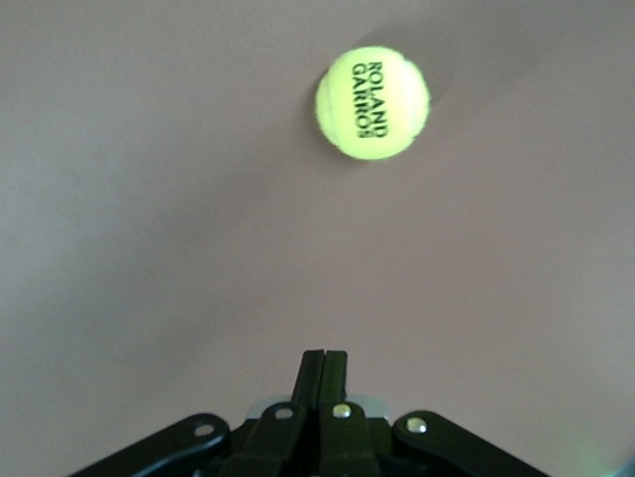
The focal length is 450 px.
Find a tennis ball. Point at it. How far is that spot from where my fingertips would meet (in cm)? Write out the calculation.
Where the fingertips would meet: pixel (325, 377), depth ≈ 16.4 cm
Tennis ball: pixel (371, 92), depth ≈ 25.2 cm
Forward = object depth - fingertip depth = 25.2 - 16.4 = 8.8 cm
Right of the fingertips ≈ 2.0 cm
Down from the fingertips ≈ -12.5 cm
Straight-line distance = √(forward² + right² + down²) = √(8.8² + 2.0² + (-12.5)²) = 15.4 cm
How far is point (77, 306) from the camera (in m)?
0.327
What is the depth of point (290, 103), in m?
0.303
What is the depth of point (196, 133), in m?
0.299
